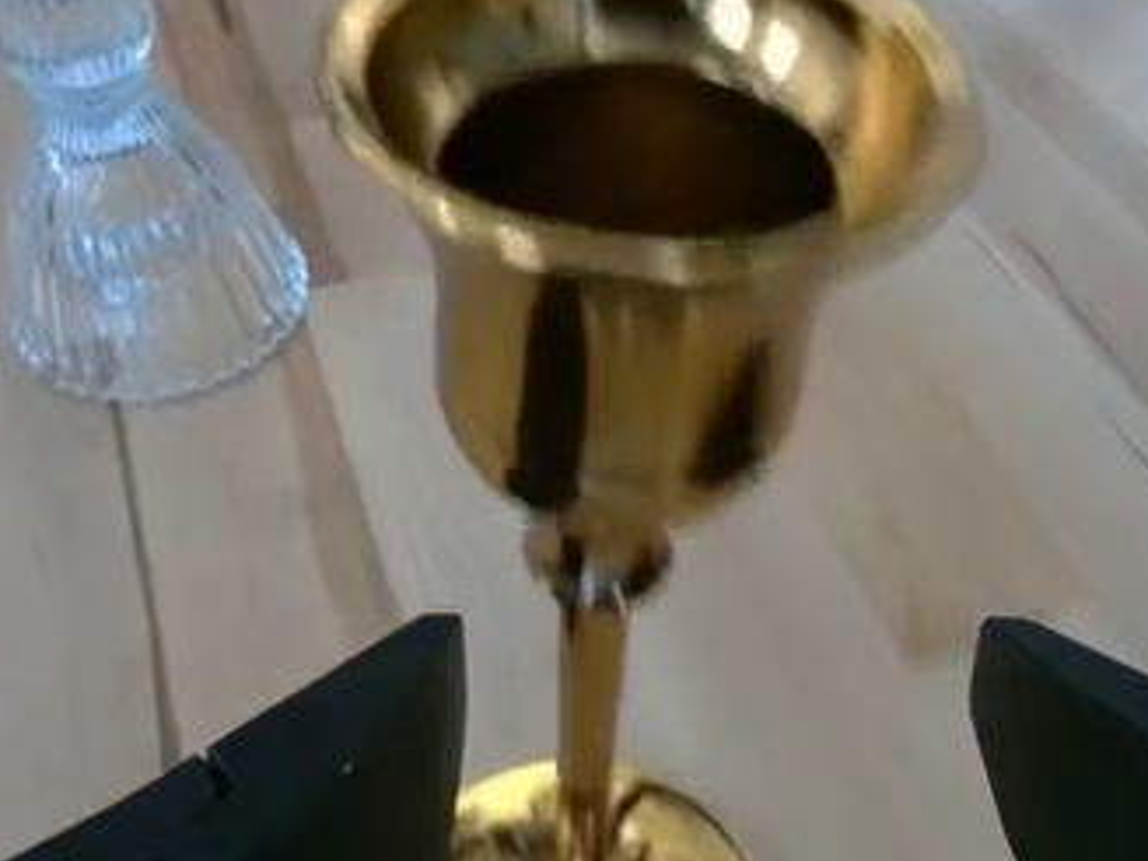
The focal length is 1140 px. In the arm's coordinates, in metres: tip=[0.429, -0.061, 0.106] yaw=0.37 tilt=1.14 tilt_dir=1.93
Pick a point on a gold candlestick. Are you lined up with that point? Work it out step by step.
Gold candlestick: pixel (610, 456)
Going straight down, the gripper lands at: (727, 663)
Gap right in the picture ~ -0.012 m
Gap up in the picture ~ -0.002 m
Picture right, in the arm's axes = (cos(yaw), sin(yaw)) = (cos(0.37), sin(0.37)) = (0.932, 0.362)
Picture up, in the arm's axes = (-sin(yaw), cos(yaw)) = (-0.362, 0.932)
Move = gap right * picture right + gap up * picture up = -0.012 * (0.932, 0.362) + (-0.002) * (-0.362, 0.932) = (-0.010, -0.006) m
Target = tip + move = (0.429, -0.061) + (-0.010, -0.006) = (0.419, -0.067) m
Length of the move = sqrt((-0.010)**2 + (-0.006)**2) = 0.012 m
Lined up (within 0.02 m)? 0.012 < 0.02, so yes
